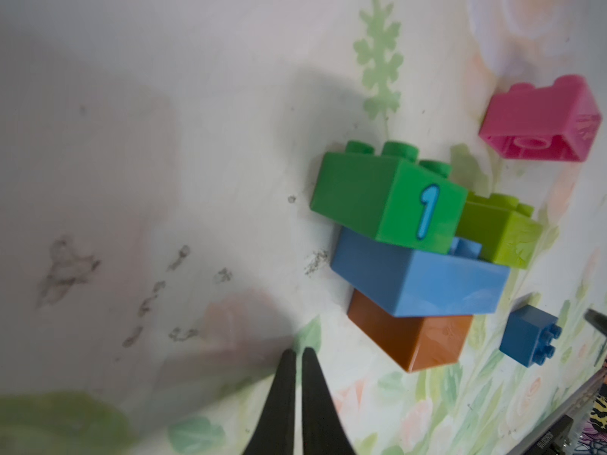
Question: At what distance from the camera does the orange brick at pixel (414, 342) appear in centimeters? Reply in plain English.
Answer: Roughly 8.7 cm.

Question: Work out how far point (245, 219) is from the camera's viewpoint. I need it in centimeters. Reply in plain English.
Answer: Point (245, 219) sits about 7.8 cm away.

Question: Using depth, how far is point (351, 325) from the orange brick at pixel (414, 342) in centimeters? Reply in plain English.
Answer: roughly 3.2 cm

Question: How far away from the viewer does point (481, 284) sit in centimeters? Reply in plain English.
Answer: It's roughly 9.6 cm from the lens.

